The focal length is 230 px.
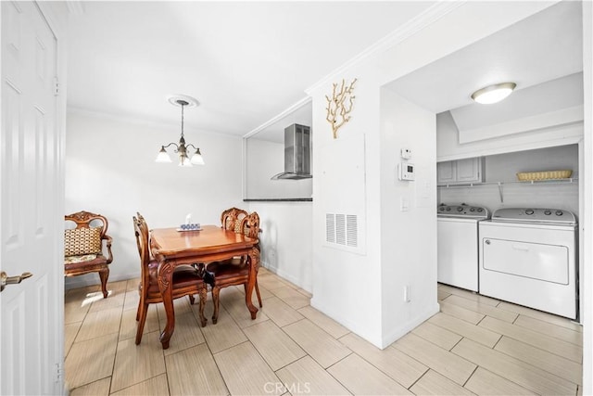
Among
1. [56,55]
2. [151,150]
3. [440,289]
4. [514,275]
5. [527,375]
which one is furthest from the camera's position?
[151,150]

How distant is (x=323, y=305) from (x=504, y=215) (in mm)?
2440

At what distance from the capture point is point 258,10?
1453 mm

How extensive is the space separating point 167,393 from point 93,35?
2.46m

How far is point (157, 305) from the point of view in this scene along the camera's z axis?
2486 millimetres

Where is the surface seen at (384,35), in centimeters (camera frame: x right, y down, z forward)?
(63, -117, 167)

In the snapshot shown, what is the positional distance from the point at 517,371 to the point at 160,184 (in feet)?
14.2

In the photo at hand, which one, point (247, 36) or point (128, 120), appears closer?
point (247, 36)

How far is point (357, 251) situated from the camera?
1965 millimetres

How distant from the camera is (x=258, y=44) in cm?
177

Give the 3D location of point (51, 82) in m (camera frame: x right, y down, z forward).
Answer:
(-1.23, -0.58, 1.16)

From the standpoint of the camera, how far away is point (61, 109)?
1.25m

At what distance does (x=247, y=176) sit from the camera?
4488 mm

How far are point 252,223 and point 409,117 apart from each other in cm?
179

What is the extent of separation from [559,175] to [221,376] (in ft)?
11.8

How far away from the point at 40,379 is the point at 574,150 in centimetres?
455

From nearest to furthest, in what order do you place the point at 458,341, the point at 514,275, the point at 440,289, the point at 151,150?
the point at 458,341 < the point at 514,275 < the point at 440,289 < the point at 151,150

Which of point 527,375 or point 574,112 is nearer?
point 527,375

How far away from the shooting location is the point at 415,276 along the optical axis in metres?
2.06

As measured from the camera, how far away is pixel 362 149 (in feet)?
6.23

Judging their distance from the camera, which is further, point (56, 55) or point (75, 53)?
point (75, 53)

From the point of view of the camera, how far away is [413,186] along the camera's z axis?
6.75 ft

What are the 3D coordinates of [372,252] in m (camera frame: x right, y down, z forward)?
(0.60, 0.44, 1.84)
